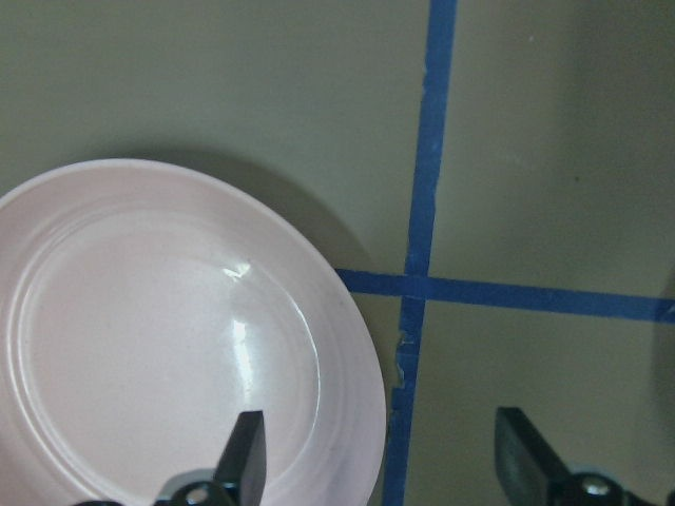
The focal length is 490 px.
The camera's distance to pixel (107, 342) comes out to twenty centimetres.
Looking through the camera, pixel (286, 257) is about eighteen centimetres away.
The 3D distance between pixel (286, 257) and pixel (120, 211) comes to seven centimetres.
The z-distance from the camera to pixel (373, 442) is nineteen centimetres.
The distance separating pixel (177, 50) and pixel (373, 442) is roughly sixteen centimetres.
Pixel (107, 342) lies at a distance from pixel (411, 249) of about thirteen centimetres.
Pixel (411, 249) lies at roughly seventeen centimetres from the camera.
